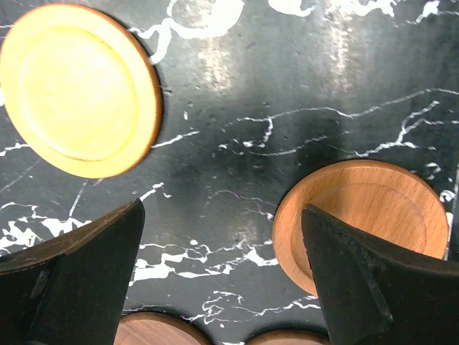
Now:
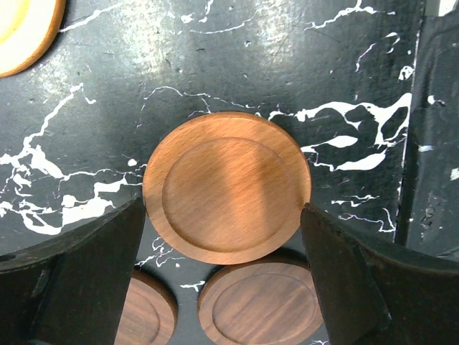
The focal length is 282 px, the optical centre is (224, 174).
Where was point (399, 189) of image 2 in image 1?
hidden
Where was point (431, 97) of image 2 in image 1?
out of view
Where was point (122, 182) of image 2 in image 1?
[184, 255]
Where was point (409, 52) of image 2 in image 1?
[449, 179]
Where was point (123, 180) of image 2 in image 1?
[185, 254]
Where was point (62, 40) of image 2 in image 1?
[153, 153]
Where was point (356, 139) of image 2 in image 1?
hidden
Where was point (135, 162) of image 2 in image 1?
[196, 242]
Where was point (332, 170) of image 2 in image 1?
hidden
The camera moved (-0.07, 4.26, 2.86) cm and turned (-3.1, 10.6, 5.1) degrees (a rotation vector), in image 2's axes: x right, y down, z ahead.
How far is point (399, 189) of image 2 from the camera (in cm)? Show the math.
Match in image 1: hidden, so can't triangulate
Estimated depth ≈ 16.1 cm
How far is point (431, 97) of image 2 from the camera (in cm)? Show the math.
Match in image 1: out of view, so can't triangulate
Estimated depth ≈ 14.2 cm
